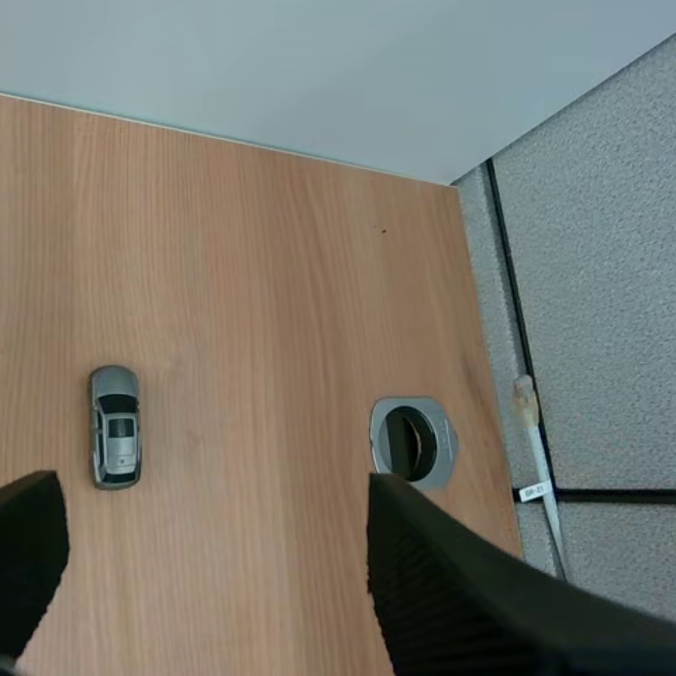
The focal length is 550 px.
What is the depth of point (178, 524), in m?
0.320
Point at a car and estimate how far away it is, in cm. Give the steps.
Pixel: (116, 449)
Opposite edges: (114, 365), (117, 489)
Apparent span = √((117 − 114)² + (489 − 365)²) = 124 px
Physical span ≈ 6.9 cm
Depth = focal length × physical span ÷ apparent span = 550 × 6.9 ÷ 124 = 30.6 cm
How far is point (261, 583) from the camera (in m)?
0.335
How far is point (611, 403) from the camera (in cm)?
38.2
